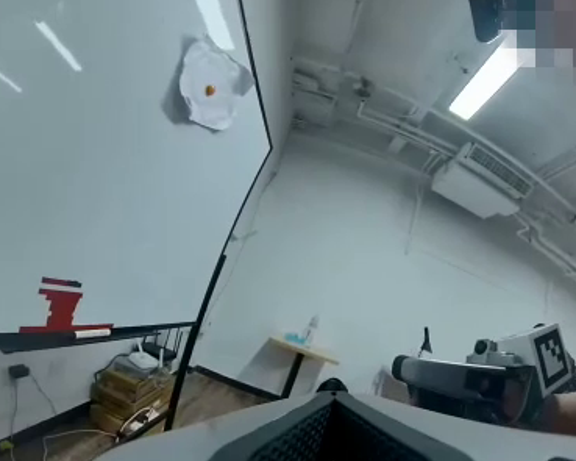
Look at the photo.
Give an estimate of the distance between the spot at <397, 213> and the spot at <327, 324>. (in metres) Format: JSON -> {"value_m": 1.51}
Which is nearest the camera out of the spot at <350, 378> and the spot at <514, 407>? Format: JSON -> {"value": "spot at <514, 407>"}
Find the distance between the spot at <531, 247> and the camera. (in metres) Format: JSON -> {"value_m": 2.43}
With the spot at <327, 324> as zero, what's the depth of the spot at <333, 125> (metres)? Format: JSON -> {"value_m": 0.48}
